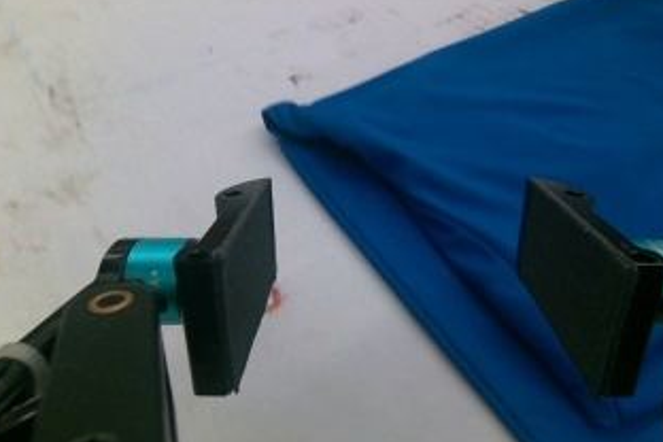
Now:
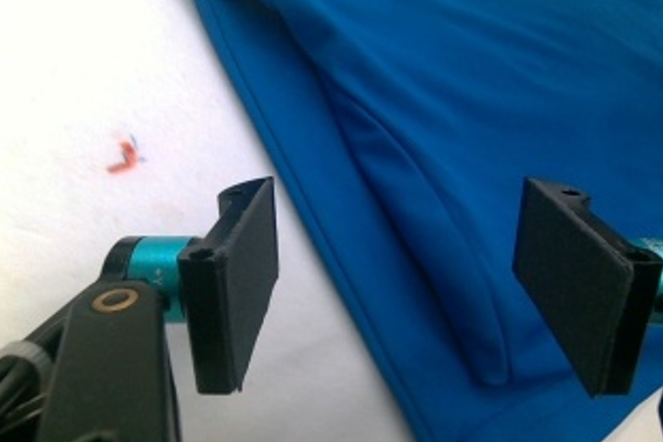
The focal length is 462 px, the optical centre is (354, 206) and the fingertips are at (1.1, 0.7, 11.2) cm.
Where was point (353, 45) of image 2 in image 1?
[415, 160]
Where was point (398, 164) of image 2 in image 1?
[480, 254]
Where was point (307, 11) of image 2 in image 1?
[372, 142]
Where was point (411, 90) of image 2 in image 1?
[474, 187]
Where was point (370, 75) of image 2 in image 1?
[440, 185]
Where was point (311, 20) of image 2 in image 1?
[378, 149]
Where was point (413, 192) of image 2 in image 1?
[497, 275]
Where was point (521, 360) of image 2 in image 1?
[626, 402]
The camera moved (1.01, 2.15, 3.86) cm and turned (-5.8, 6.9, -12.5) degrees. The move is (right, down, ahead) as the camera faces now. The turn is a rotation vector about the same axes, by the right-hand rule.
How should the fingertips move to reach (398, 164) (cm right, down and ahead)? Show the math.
Same point in image 1: (480, 254)
Lens distortion: small
Corrected for the turn = (480, 254) rotated by (5.8, -6.9, 12.5) degrees = (414, 226)
Parallax in y = 226 - 164 = 62 px
Pixels from centre = 226 - 206 = 20 px
Depth = (focal length * move down - pixels from centre * move ahead) / parallax = (462 * 2.15 - 20 * 3.86) / 62 = (993.3 - 77.2) / 62 = 916.1 / 62 = 14.8 cm
Right of the camera = (x - centre x) * depth / focal length = (398 - 354) * 14.8 / 462 = 1.4 cm
Down from the camera = (y - centre y) * depth / focal length = (164 - 206) * 14.8 / 462 = -1.3 cm
From the fingertips = (right, down, depth) - fingertips = (1.4, -1.3, 14.8) - (1.1, 0.7, 11.2) = (0.3, -2.0, 3.6) cm
Is that point where the fingertips would close? no
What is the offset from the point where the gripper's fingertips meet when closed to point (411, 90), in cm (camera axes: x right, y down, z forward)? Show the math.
Same point in image 1: (474, 187)
Lens distortion: small
Corrected for the turn = (474, 187) rotated by (5.8, -6.9, 12.5) degrees = (423, 161)
Parallax in y = 161 - 90 = 71 px
Pixels from centre = 161 - 206 = -45 px
Depth = (focal length * move down - pixels from centre * move ahead) / parallax = (462 * 2.15 - (-45) * 3.86) / 71 = (993.3 - (-173.7)) / 71 = 1167 / 71 = 16.4 cm
Right of the camera = (x - centre x) * depth / focal length = (411 - 354) * 16.4 / 462 = 2.0 cm
Down from the camera = (y - centre y) * depth / focal length = (90 - 206) * 16.4 / 462 = -4.1 cm
From the fingertips = (right, down, depth) - fingertips = (2.0, -4.1, 16.4) - (1.1, 0.7, 11.2) = (0.9, -4.8, 5.2) cm
Is that point where the fingertips would close? no
